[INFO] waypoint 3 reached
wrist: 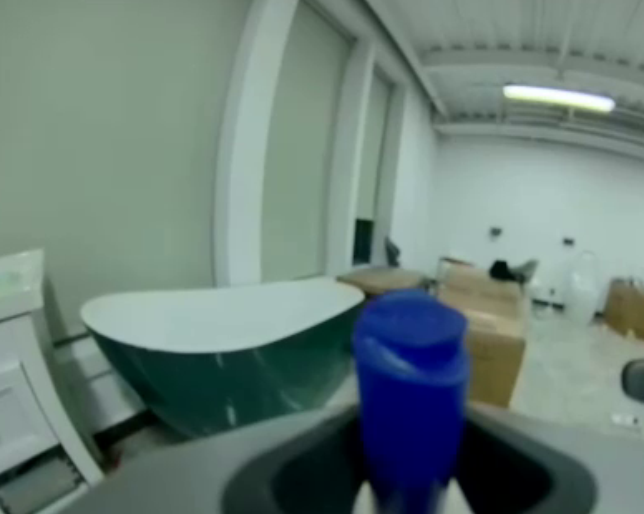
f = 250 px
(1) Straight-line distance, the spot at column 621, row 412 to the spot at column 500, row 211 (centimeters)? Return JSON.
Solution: {"estimate_cm": 293}
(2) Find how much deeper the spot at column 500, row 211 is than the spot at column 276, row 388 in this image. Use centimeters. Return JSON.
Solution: {"estimate_cm": 216}
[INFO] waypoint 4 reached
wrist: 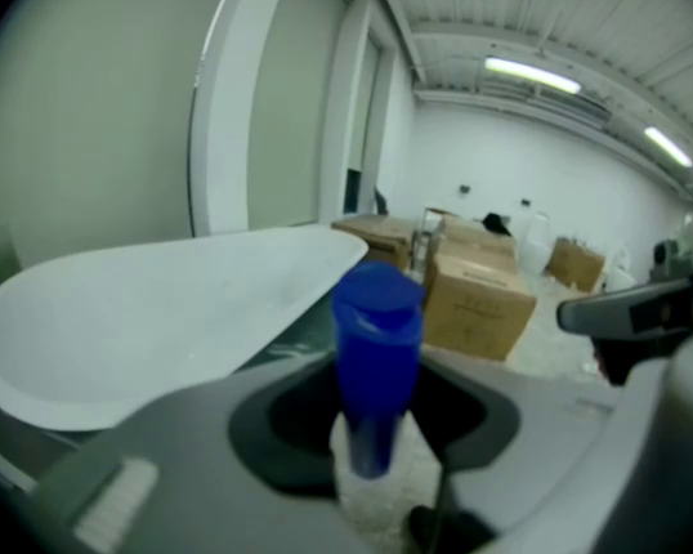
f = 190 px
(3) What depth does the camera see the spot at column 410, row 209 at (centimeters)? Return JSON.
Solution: {"estimate_cm": 312}
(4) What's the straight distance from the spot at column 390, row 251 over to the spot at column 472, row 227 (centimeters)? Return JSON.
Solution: {"estimate_cm": 63}
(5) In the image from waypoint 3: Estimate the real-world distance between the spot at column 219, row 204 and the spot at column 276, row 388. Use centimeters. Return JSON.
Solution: {"estimate_cm": 96}
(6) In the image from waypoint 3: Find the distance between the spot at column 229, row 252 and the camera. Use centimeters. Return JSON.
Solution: {"estimate_cm": 133}
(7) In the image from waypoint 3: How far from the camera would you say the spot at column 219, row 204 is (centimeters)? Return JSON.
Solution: {"estimate_cm": 133}
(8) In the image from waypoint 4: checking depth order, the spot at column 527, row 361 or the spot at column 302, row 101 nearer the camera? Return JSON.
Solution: {"estimate": "spot at column 527, row 361"}
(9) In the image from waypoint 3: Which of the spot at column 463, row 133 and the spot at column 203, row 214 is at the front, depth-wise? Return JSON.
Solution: {"estimate": "spot at column 203, row 214"}
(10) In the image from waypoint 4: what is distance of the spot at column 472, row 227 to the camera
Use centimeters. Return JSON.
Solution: {"estimate_cm": 110}
